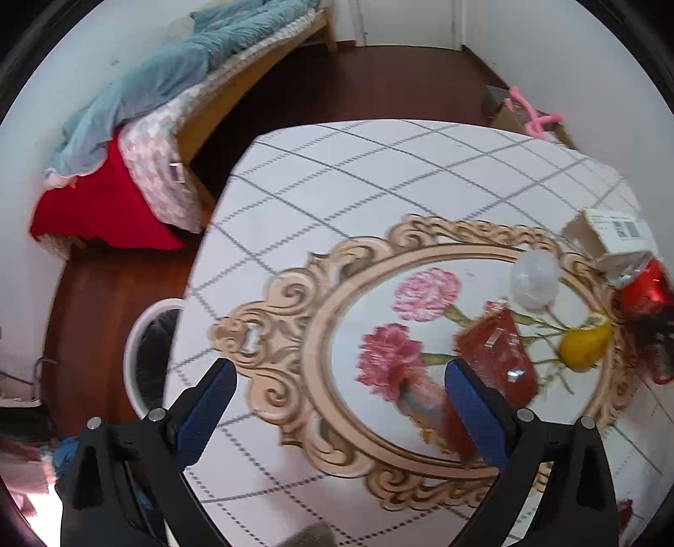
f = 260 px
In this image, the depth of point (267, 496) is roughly 0.125 m.
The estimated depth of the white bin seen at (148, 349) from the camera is 0.409 m.
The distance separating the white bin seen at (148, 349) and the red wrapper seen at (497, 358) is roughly 0.563 m.
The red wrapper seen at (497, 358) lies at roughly 0.113 m from the camera.
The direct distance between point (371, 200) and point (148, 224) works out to 0.714 m.
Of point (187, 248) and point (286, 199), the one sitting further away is point (187, 248).
